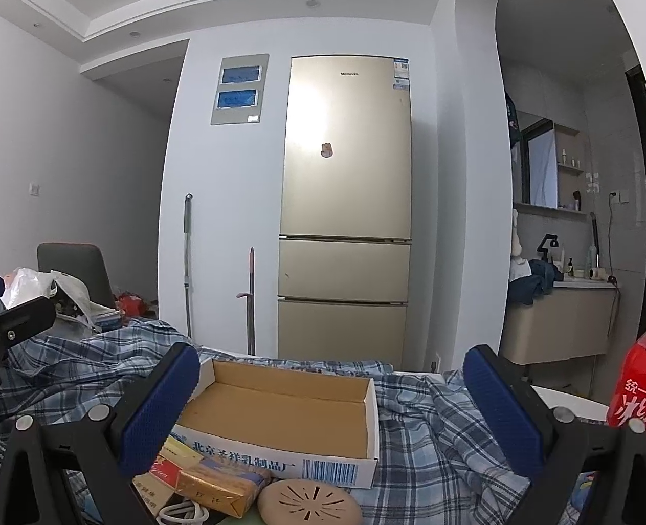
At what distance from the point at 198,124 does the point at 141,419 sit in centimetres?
206.0

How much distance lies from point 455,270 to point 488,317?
268 mm

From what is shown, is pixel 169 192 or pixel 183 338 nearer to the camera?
pixel 183 338

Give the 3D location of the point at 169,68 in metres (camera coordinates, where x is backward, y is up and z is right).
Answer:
(-2.170, 1.713, -1.381)

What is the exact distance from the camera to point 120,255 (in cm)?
286.7

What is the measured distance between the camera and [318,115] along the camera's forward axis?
119.3 cm

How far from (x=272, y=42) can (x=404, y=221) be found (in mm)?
1516

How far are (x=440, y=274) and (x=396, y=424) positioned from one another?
53.72 inches

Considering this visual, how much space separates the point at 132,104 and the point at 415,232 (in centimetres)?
326.4

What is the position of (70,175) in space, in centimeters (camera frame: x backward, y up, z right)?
(-205.7, 75.4, -226.6)

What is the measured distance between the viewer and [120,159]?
8.956 feet

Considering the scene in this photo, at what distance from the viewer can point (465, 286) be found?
1.266m

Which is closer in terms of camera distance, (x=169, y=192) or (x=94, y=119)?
(x=169, y=192)

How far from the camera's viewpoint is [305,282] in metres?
1.247

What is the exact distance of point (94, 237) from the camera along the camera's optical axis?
2488 millimetres

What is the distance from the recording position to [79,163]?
2.146m

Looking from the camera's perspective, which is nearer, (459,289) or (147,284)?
(459,289)

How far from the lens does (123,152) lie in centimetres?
275.1

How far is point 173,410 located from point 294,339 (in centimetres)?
121.4

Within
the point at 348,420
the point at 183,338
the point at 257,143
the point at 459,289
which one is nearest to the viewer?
the point at 348,420

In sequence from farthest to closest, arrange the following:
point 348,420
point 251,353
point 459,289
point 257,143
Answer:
point 257,143 → point 251,353 → point 459,289 → point 348,420

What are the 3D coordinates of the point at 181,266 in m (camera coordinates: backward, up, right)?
(-1.817, -0.027, -0.880)

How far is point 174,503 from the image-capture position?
0.164 metres
